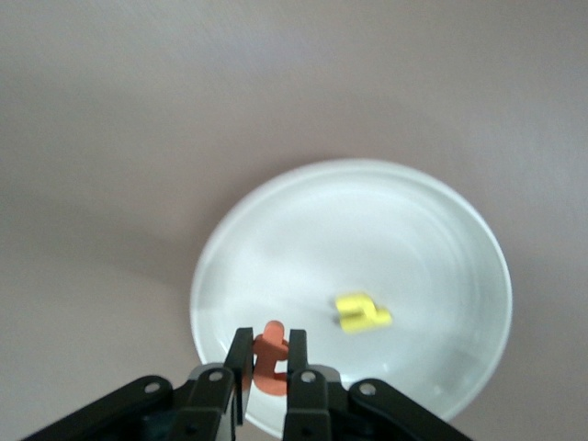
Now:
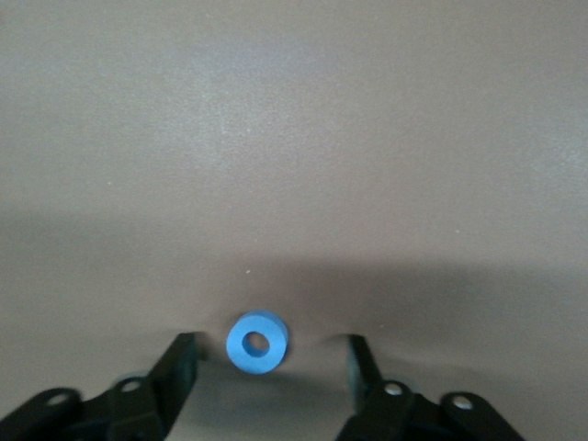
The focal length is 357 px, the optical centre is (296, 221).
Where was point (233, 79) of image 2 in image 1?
out of view
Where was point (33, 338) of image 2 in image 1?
out of view
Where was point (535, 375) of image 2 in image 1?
[43, 217]
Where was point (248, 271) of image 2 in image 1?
out of view
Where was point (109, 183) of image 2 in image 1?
out of view
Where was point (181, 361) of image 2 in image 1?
on the gripper
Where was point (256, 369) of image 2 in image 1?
out of view
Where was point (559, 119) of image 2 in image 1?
[67, 52]
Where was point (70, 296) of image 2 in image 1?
out of view
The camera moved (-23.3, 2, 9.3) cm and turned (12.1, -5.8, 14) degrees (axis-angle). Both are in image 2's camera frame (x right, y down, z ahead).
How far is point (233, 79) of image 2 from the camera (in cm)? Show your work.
Same point in image 1: out of view, so can't triangulate
Depth by eye ≈ 15.2 cm
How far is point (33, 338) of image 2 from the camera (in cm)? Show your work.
Same point in image 1: out of view, so can't triangulate
Depth by eye ≈ 16.5 cm
